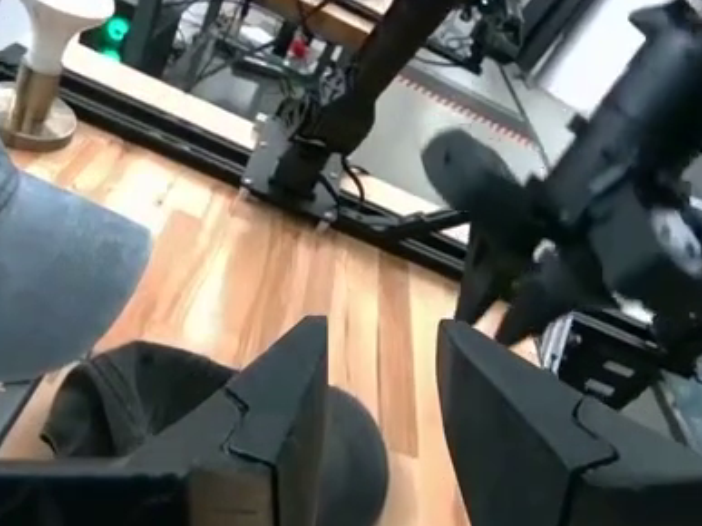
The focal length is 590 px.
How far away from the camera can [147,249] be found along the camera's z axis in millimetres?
317

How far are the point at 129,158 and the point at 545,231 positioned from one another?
0.511 metres

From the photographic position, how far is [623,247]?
29.4cm

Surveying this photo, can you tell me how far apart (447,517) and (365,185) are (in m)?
0.488

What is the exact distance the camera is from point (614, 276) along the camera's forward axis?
0.296 m

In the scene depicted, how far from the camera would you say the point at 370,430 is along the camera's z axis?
1.594 ft

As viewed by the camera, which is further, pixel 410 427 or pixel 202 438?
pixel 410 427

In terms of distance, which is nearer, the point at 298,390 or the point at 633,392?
the point at 298,390

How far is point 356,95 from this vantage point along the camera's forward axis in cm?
63.6

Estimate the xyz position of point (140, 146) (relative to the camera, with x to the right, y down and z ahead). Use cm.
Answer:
(-25.6, -14.2, 70.2)

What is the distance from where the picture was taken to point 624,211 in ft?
0.986

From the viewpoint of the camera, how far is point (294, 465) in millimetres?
70

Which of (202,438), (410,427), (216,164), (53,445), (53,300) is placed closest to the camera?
(202,438)

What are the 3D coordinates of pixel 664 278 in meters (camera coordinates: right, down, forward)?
(0.149, 0.007, 0.284)

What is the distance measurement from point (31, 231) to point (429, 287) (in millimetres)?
543

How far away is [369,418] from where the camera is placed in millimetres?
501

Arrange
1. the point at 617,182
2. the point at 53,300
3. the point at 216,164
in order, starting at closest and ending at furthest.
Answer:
the point at 53,300 < the point at 617,182 < the point at 216,164

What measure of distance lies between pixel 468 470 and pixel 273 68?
2.838 metres

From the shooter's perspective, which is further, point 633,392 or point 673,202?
point 633,392

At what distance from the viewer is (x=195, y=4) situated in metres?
2.322

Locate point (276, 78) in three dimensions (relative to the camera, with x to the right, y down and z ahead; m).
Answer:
(-0.358, -0.880, 2.782)

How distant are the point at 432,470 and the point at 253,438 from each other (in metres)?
0.504

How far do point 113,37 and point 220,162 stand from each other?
1585mm
